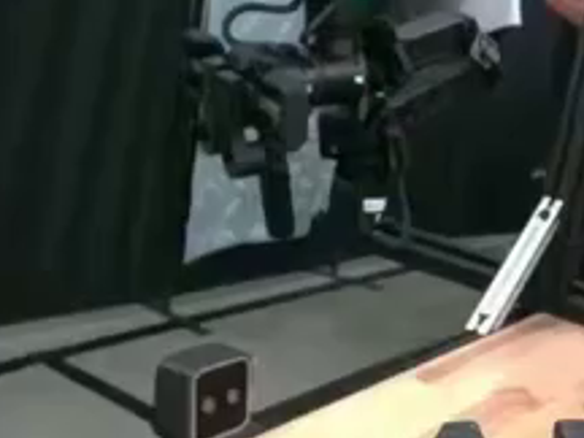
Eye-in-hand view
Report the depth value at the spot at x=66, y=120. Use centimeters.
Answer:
237.6 cm
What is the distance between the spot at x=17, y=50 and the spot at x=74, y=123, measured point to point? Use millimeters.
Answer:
233 mm
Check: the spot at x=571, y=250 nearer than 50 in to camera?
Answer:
yep
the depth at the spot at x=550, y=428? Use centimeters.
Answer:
55.4 cm
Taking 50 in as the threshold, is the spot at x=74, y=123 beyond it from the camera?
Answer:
yep
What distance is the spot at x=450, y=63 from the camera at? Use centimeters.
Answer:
91.2 cm
